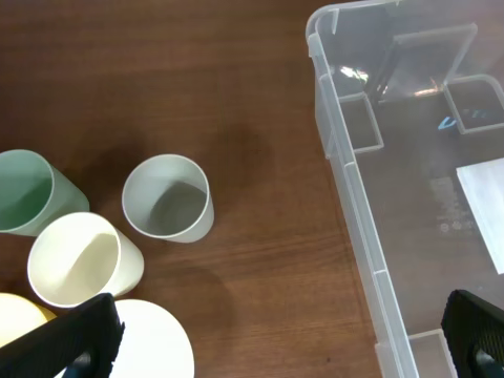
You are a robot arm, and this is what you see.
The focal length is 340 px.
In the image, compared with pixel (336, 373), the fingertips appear higher.
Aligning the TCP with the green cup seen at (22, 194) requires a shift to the left.
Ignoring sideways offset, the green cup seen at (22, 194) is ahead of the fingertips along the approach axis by 24 centimetres.
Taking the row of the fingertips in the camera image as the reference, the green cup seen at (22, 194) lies above it.
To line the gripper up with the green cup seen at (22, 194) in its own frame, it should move 27 centimetres left and 9 centimetres down.
